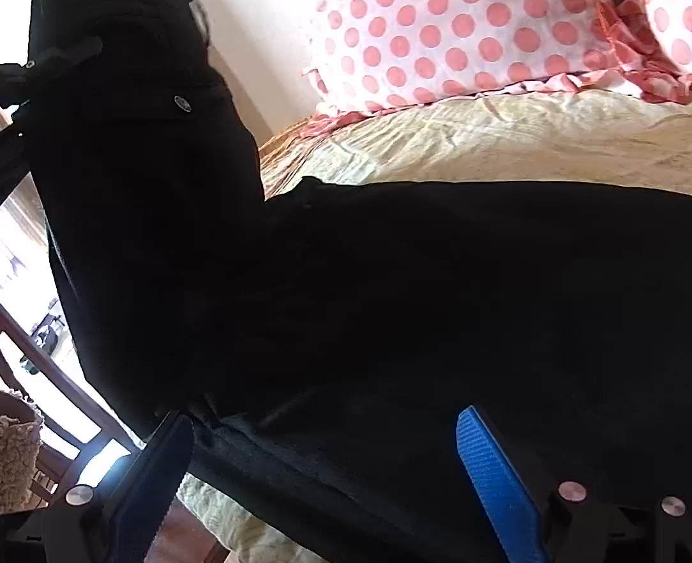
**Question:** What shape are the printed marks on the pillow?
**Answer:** Round

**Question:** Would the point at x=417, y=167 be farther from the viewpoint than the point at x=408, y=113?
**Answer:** no

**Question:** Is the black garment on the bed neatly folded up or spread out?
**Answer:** The black garment is spread out across the bed, with part of it lifted up at the left.

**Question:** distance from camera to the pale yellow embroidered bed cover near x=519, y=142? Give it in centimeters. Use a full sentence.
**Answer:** The pale yellow embroidered bed cover near x=519, y=142 has a depth from the camera of 28.1 centimetres.

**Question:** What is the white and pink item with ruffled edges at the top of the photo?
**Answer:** A pillow

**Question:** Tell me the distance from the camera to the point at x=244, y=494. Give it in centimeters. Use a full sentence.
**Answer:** From where the picture was taken, the point at x=244, y=494 is about 14.6 centimetres away.

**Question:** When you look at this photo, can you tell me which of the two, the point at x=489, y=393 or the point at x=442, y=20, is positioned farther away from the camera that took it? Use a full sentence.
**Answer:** Out of the point at x=489, y=393 and the point at x=442, y=20, the one further from the camera is the point at x=442, y=20.

